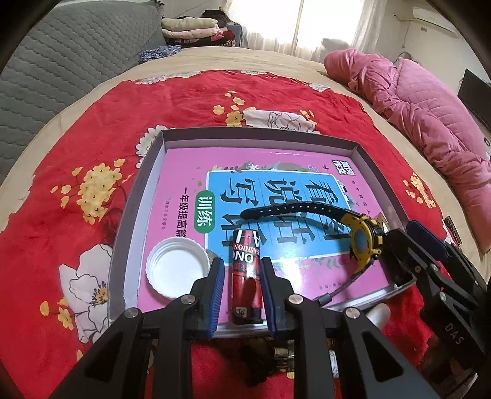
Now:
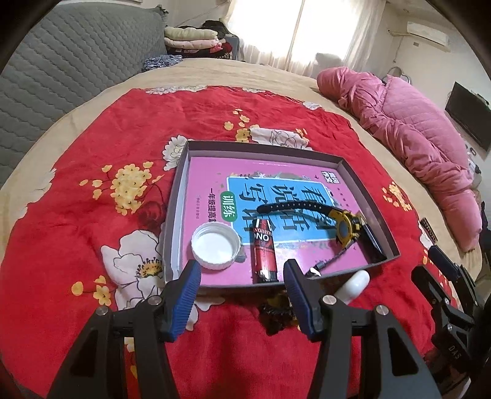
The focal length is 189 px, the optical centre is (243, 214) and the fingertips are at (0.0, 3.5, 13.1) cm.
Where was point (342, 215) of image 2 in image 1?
[359, 221]
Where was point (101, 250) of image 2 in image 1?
[59, 270]
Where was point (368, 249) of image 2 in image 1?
[391, 267]
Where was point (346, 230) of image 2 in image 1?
[364, 243]
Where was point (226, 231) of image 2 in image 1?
[194, 249]
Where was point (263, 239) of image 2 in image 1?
[245, 260]
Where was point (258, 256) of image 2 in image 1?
[236, 286]
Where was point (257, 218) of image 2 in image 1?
[240, 229]
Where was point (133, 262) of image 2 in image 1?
[89, 285]
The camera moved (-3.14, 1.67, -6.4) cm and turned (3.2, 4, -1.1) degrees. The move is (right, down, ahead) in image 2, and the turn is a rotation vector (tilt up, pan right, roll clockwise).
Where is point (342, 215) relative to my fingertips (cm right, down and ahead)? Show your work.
Match in image 1: (359, 221)
Lens distortion: too large to triangulate
Estimated depth ≈ 22.5 cm
Right of the camera ≈ 13.0 cm
Down from the camera ≈ 0.1 cm
From the fingertips = (right, down, depth) - fingertips = (13.0, 0.1, 22.5) - (0.0, 3.5, 13.1) = (13.0, -3.4, 9.4) cm
Between the fingers? no
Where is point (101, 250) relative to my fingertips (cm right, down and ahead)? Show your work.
Match in image 1: (59, 270)
Lens distortion: too large to triangulate
Estimated depth ≈ 15.6 cm
Right of the camera ≈ -15.1 cm
Down from the camera ≈ 3.8 cm
From the fingertips = (right, down, depth) - fingertips = (-15.1, 3.8, 15.6) - (0.0, 3.5, 13.1) = (-15.1, 0.3, 2.5) cm
Between the fingers? no
